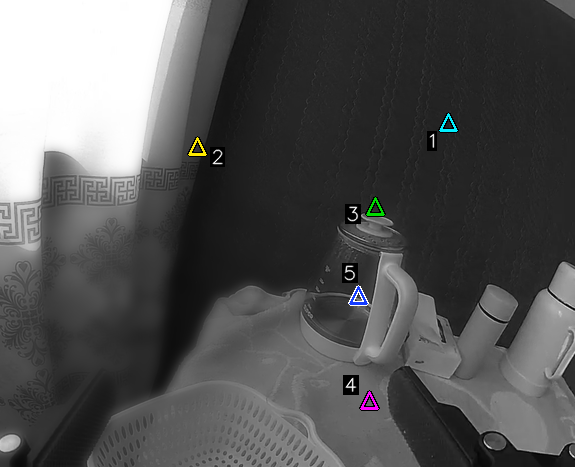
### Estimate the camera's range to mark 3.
88.7 centimetres

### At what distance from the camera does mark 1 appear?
86.5 centimetres

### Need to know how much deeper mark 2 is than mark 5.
42.9 centimetres

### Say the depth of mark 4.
39.5 centimetres

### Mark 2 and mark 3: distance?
50.6 centimetres

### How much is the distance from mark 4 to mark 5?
14.6 centimetres

